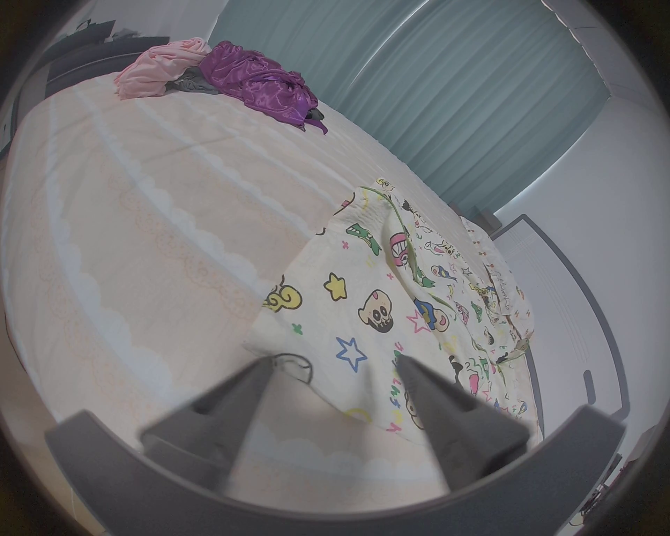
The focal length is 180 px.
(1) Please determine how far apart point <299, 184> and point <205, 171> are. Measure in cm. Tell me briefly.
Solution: Roughly 10.7 cm in a straight line.
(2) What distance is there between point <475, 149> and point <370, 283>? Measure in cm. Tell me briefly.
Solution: My estimate is 169.6 cm.
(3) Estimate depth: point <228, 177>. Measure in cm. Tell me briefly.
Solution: The camera is 15.0 cm from point <228, 177>.
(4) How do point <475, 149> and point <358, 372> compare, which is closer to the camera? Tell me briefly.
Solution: That would be point <358, 372>.
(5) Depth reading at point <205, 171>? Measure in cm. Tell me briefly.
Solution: Close to 13.6 cm.
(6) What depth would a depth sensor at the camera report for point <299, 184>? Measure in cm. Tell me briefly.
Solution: Roughly 20.6 cm from the viewpoint.
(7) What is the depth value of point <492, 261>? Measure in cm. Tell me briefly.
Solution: Roughly 69.0 cm from the viewpoint.
